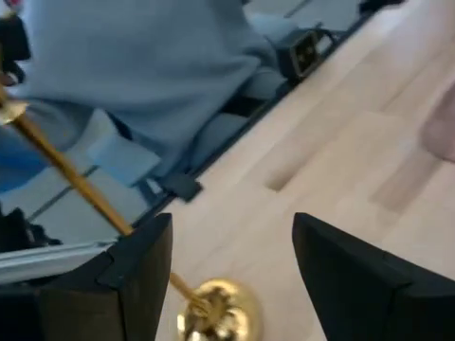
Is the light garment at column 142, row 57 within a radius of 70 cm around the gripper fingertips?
yes
